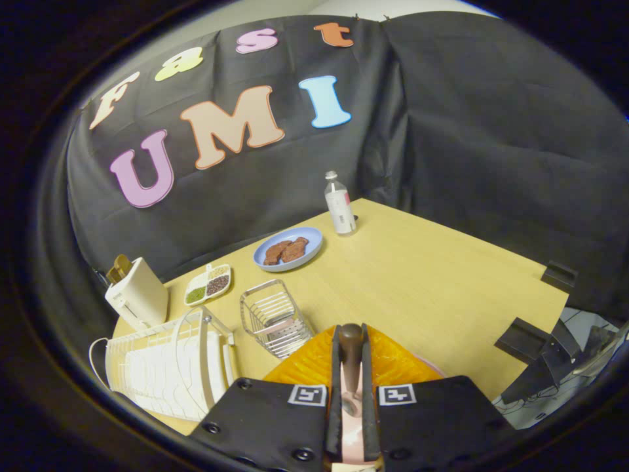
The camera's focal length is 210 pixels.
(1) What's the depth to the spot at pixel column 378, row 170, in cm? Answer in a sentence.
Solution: I'd estimate 102.4cm.
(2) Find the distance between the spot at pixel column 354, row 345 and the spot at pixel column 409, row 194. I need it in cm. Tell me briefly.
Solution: roughly 117.7cm
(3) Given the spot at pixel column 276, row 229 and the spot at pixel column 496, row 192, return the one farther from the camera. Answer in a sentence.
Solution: The farther one is the spot at pixel column 276, row 229.
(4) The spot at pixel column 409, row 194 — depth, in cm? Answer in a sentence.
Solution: It's 110.7cm away.
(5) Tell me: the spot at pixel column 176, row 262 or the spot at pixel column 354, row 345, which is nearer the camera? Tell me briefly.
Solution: The spot at pixel column 354, row 345.
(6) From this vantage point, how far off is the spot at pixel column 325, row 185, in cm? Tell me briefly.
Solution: Maybe 97.1cm.
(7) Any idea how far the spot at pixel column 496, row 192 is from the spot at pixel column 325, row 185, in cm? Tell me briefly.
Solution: 75.9cm
